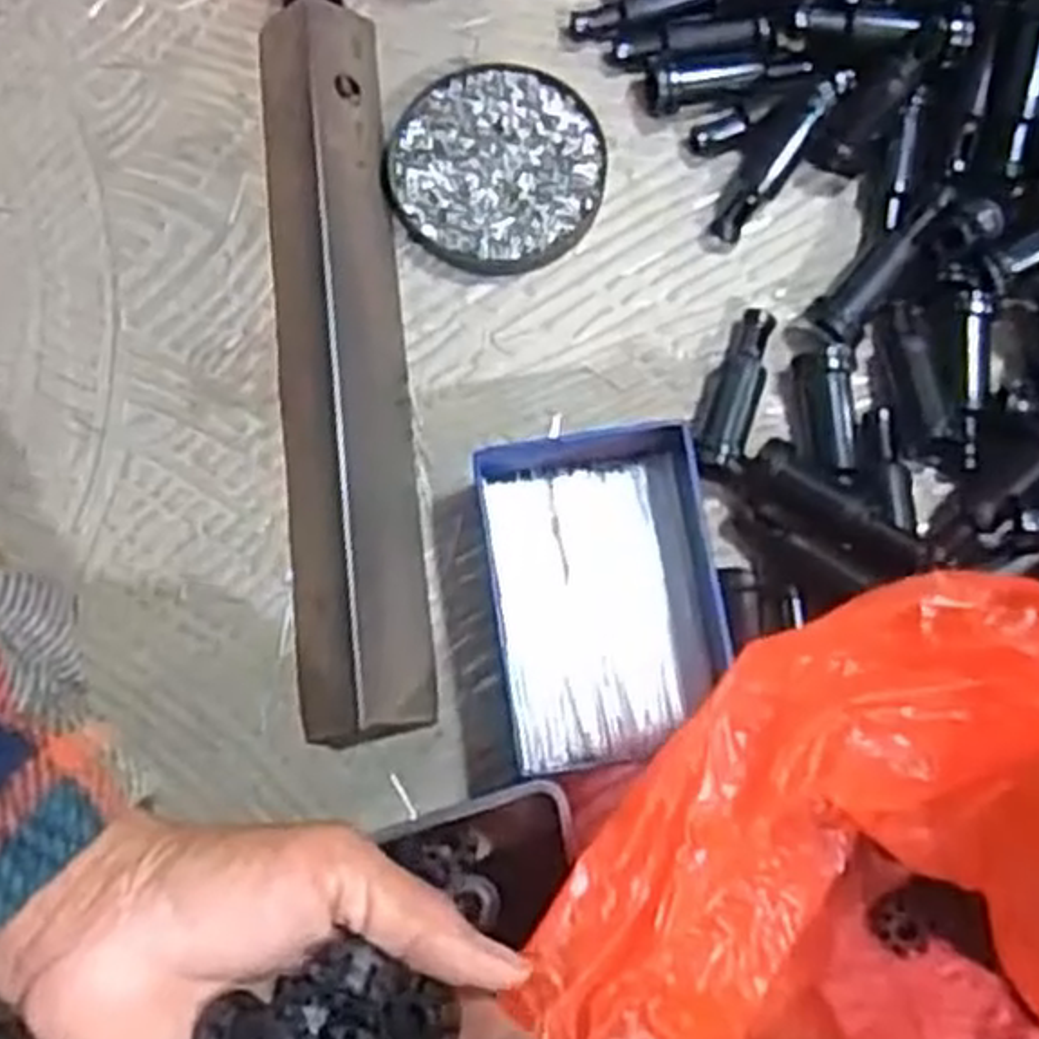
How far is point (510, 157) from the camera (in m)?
0.472
